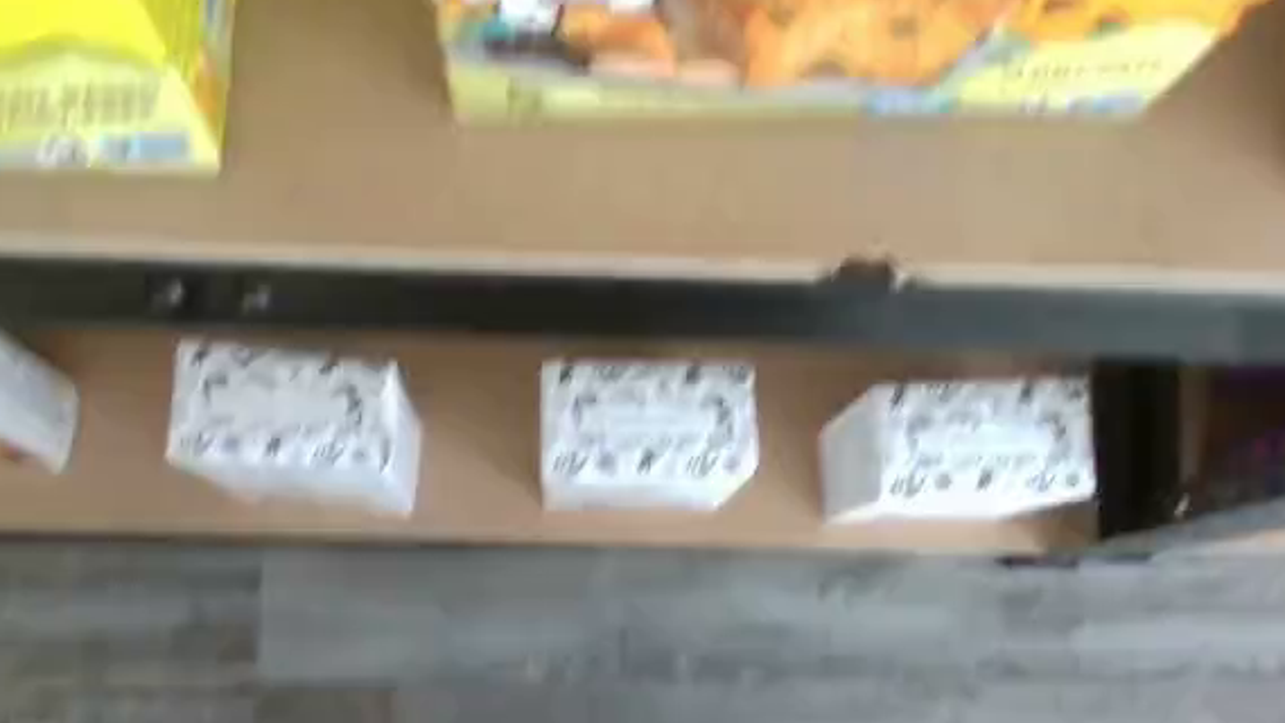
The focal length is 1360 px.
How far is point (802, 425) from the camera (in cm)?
95.5
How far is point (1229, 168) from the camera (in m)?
0.31
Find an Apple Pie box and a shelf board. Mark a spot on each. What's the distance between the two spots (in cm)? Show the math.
Apple Pie box: pixel (581, 3), depth ≈ 24.6 cm
Shelf board: pixel (475, 387), depth ≈ 95.5 cm
Offset in the image plane ≈ 8.8 cm
Depth offset = 95.5 − 24.6 = 70.9 cm
Total distance = √(offset in the image plane² + depth offset²) = √(8.8² + 70.9²) = 71.4 cm
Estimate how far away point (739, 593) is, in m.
1.01
